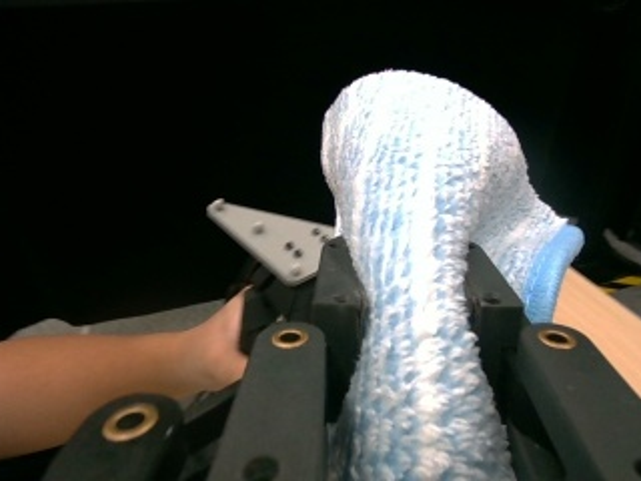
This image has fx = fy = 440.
<question>Of the two, the spot at column 151, row 259 and the spot at column 471, row 181, which one is farther back? Reply in plain English.</question>
<answer>The spot at column 151, row 259 is more distant.</answer>
<question>Could you estimate how far the spot at column 133, row 373 is from the camera? Give it in metres. Reply in plain English.</question>
<answer>Looks like 0.35 meters.</answer>
<question>What's the depth of the spot at column 579, row 147 in this frame? Give it in metres. Reply in plain English.</question>
<answer>Around 1.51 meters.</answer>
<question>From this vantage point, how far off is the spot at column 571, row 167? Give it in metres. Reply in plain English.</question>
<answer>It's roughly 1.57 meters from the lens.</answer>
<question>The spot at column 385, row 229 or the spot at column 103, row 317, which one's closer? Reply in plain English.</question>
<answer>It looks like the spot at column 385, row 229 is nearer.</answer>
